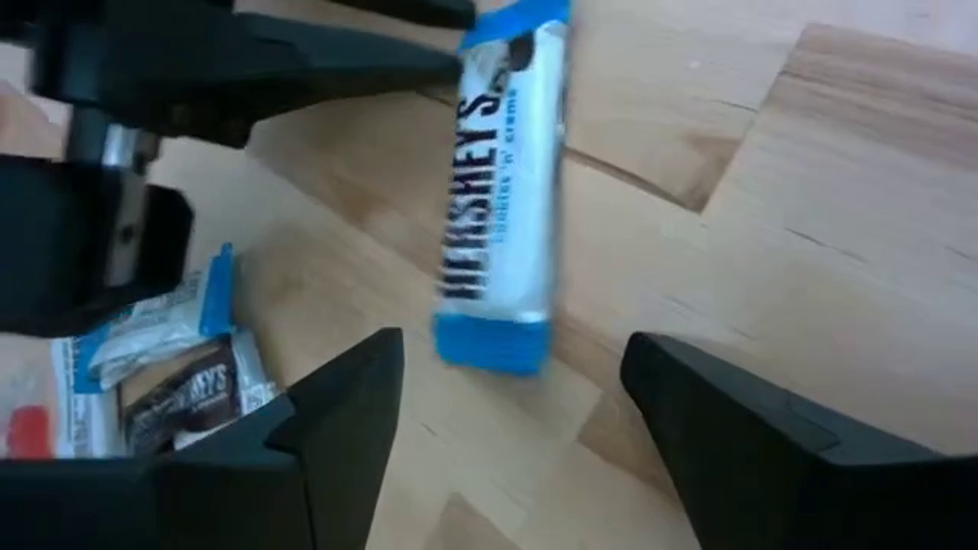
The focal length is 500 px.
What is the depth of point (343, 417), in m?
0.069
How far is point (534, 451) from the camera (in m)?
0.118
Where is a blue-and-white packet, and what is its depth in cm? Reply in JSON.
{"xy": [500, 228], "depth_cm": 11.7}
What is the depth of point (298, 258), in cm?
16.3
